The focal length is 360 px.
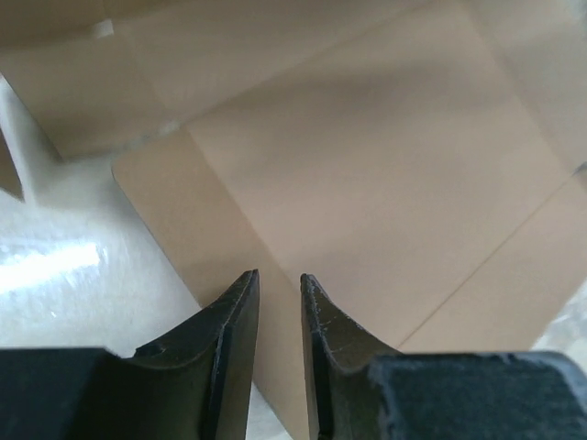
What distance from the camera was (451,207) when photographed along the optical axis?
0.249 m

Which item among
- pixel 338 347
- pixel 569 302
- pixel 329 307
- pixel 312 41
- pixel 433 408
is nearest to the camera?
pixel 433 408

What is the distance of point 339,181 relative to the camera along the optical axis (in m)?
0.224

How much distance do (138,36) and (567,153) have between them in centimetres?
33.4

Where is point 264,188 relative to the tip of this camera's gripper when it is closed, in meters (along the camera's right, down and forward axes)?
(-0.012, -0.044, 0.059)

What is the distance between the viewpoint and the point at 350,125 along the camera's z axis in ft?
0.765

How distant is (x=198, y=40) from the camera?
208 mm

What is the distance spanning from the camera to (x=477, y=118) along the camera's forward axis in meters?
0.271

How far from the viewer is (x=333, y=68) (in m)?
0.236

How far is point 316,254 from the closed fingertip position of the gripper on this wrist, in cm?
6.6

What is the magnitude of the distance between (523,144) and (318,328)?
10.82 inches

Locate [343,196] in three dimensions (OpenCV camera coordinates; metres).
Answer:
(0.027, -0.016, 0.223)

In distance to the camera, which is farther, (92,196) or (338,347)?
(92,196)

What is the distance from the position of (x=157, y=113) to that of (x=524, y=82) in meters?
0.289

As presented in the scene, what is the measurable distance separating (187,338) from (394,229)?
17.5 centimetres

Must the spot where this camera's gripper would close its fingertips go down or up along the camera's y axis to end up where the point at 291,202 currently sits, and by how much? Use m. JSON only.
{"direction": "up", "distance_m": 0.037}

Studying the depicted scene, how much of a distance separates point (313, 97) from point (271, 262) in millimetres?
108

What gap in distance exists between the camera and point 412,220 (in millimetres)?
237

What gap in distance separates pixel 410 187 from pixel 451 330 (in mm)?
98

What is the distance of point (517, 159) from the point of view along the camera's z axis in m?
0.277

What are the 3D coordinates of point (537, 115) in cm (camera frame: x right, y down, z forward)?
(19.8, -9.0, 29.4)

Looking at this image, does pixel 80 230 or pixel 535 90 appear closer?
pixel 80 230

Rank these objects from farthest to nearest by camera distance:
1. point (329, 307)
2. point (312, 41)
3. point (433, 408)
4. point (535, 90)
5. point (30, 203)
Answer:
1. point (535, 90)
2. point (312, 41)
3. point (30, 203)
4. point (329, 307)
5. point (433, 408)

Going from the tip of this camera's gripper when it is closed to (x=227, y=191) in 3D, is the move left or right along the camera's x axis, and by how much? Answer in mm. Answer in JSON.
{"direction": "left", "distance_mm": 32}

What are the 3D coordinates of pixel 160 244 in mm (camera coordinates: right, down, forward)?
(-71, 11, 183)

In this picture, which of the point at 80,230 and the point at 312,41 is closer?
the point at 80,230

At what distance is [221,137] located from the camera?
0.668 feet
